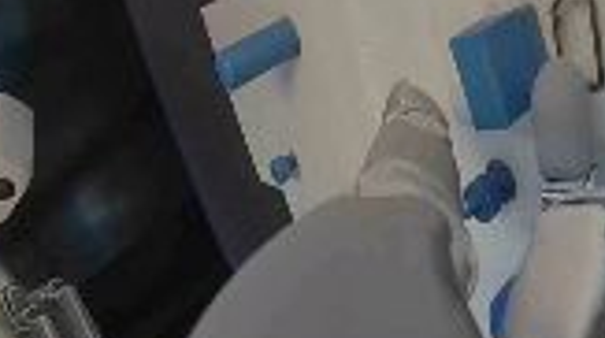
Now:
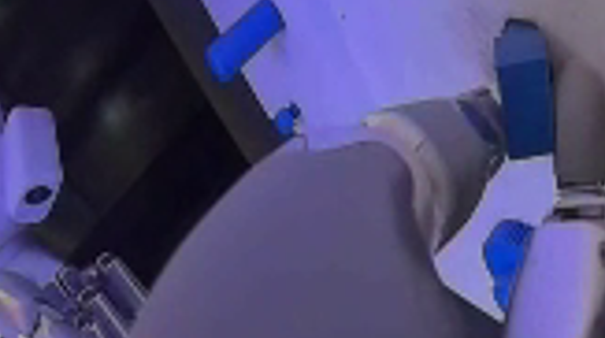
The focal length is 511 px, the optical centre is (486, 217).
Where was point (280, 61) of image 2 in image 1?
[284, 99]
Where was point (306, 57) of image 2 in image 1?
[316, 89]
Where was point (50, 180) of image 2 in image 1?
[17, 175]
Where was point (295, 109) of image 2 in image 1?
[292, 159]
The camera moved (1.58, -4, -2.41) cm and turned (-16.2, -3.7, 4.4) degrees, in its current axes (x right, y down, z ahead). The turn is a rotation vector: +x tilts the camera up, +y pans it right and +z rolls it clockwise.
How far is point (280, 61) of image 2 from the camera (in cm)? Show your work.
Match in image 1: (284, 99)
Lens distortion: too large to triangulate
Depth by eye ≈ 25.9 cm
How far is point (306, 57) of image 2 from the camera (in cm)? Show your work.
Match in image 1: (316, 89)
Lens distortion: too large to triangulate
Depth by eye ≈ 24.1 cm
